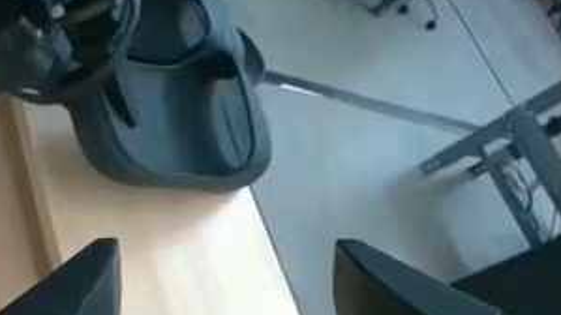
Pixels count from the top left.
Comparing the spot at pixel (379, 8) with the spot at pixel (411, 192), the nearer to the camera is the spot at pixel (411, 192).
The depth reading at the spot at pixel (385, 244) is 2.53 m.
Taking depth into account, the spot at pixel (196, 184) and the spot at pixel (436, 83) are 3.73 m apart.
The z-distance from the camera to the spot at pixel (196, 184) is 0.44 m.
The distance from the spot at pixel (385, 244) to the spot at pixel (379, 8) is 1.85 m.
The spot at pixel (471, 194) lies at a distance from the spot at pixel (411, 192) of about 0.62 m.
